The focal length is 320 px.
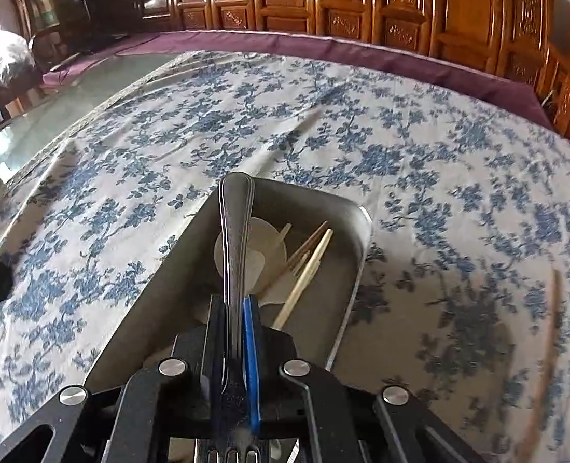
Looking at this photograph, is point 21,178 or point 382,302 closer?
point 382,302

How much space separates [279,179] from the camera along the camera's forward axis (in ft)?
1.080

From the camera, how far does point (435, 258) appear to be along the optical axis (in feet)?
0.859

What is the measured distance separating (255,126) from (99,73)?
0.545 m

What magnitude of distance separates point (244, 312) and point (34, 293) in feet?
0.847

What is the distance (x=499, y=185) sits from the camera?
326mm

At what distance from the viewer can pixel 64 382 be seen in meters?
0.184

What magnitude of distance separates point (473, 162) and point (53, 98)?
2.755 feet

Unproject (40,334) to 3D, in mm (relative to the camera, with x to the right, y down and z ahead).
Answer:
(-208, 93, 207)

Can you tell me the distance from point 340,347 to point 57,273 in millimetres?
264

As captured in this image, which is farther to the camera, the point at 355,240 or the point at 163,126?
the point at 163,126

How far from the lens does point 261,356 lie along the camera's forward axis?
87 mm

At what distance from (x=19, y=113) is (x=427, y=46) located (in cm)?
128.7

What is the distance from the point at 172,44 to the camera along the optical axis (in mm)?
1076

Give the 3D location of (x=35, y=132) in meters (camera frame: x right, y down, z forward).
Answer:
(-0.473, -0.195, 0.455)

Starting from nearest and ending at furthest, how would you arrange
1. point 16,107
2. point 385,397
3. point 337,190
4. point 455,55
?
point 385,397
point 337,190
point 455,55
point 16,107

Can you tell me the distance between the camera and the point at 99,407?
0.062 m

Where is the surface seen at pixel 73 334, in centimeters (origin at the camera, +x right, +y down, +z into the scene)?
(-17.1, 8.7, 21.2)

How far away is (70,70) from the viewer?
998 millimetres

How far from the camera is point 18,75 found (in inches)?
42.00

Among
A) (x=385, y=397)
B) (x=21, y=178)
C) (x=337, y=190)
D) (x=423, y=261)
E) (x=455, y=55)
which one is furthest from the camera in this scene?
(x=455, y=55)

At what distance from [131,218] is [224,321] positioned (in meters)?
0.238

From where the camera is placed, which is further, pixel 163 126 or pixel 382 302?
pixel 163 126
